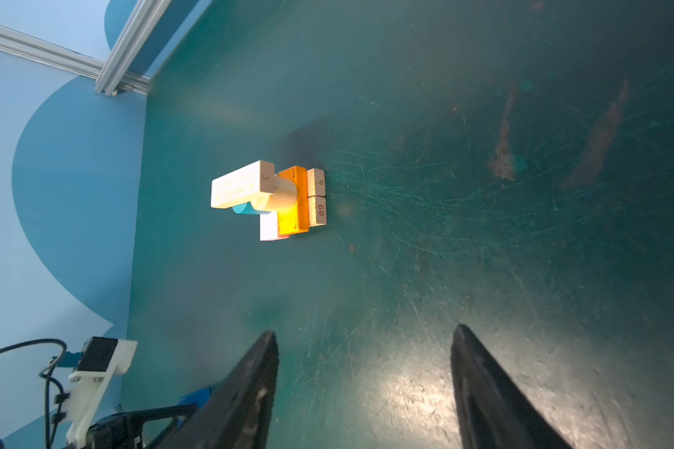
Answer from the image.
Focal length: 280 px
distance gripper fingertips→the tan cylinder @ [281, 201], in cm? 16.4
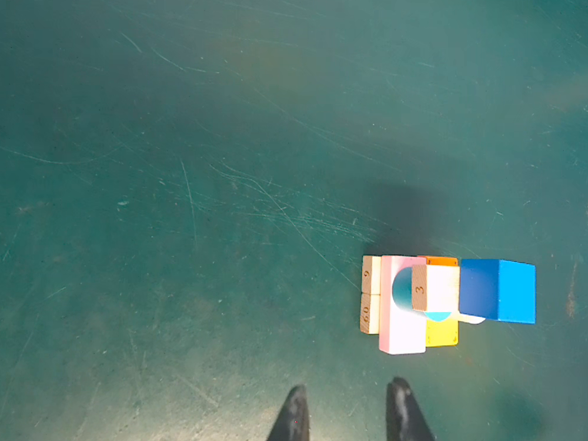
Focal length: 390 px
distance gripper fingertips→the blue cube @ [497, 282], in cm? 14.6
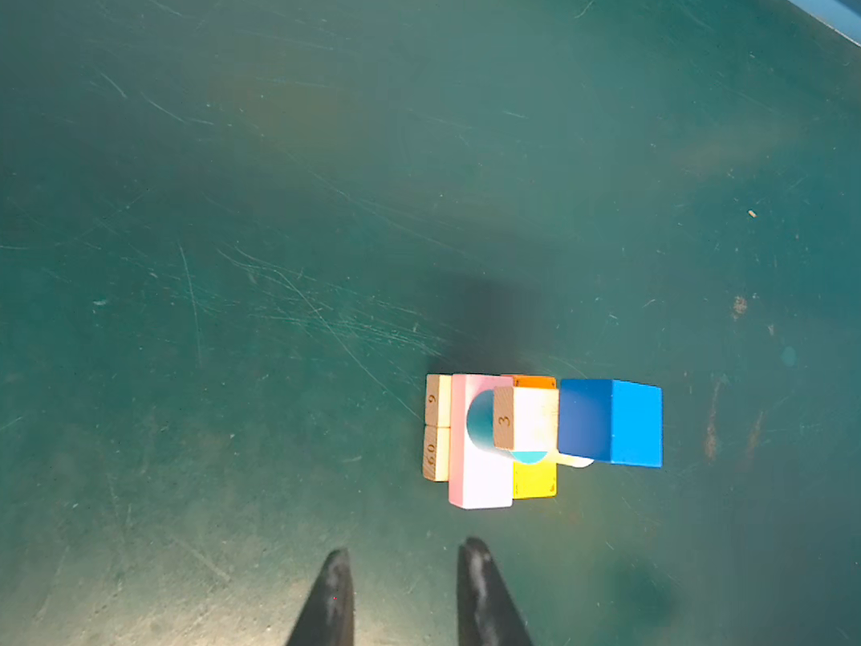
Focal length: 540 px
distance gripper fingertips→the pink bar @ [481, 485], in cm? 18.3
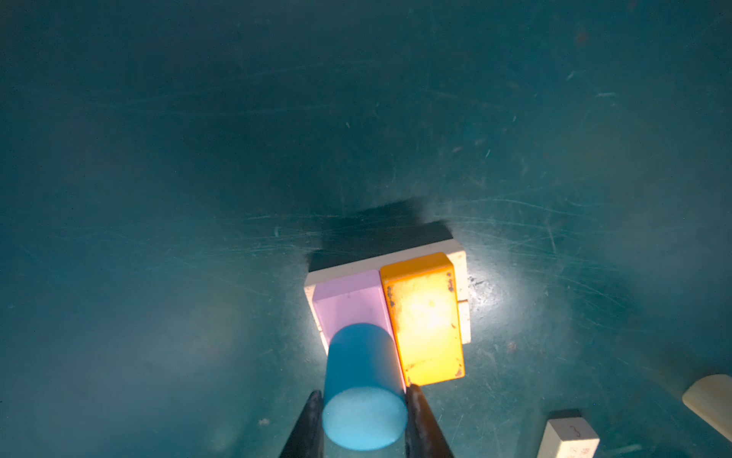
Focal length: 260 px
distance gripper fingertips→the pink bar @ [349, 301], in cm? 3.3
